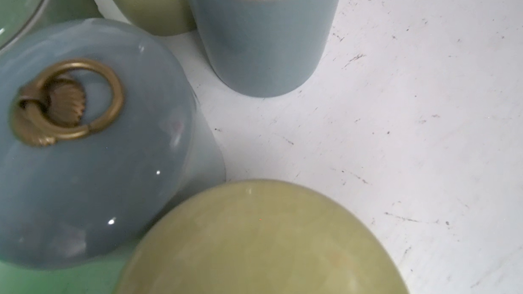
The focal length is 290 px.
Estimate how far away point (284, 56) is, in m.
0.15
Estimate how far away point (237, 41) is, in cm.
13.8
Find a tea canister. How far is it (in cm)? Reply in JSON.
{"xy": [81, 146], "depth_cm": 7.8}
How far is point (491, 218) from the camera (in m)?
0.16
